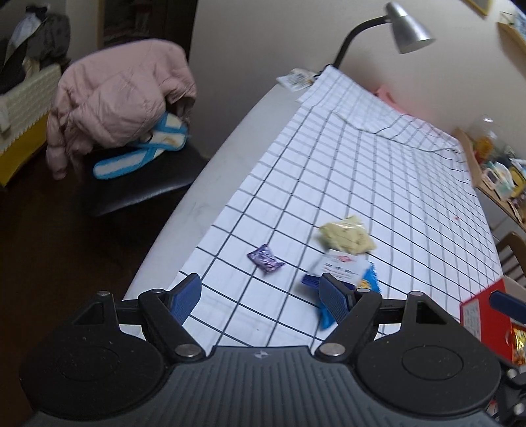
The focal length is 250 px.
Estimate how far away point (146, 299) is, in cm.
8.8
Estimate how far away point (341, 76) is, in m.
0.71
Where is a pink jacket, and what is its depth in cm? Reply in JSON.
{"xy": [121, 95], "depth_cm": 60.1}
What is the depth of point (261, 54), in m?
0.87
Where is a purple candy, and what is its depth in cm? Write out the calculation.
Position in the image: (266, 259)
Edges: (257, 266), (272, 253)
Span in pixels = √((272 - 257)² + (266 - 253)²) = 20 px
Physical span ≈ 2.5 cm
Depth = focal length × physical span / span in pixels = 250 × 2.5 / 20 = 31.2 cm
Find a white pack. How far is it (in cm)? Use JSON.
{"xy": [342, 267], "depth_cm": 27.1}
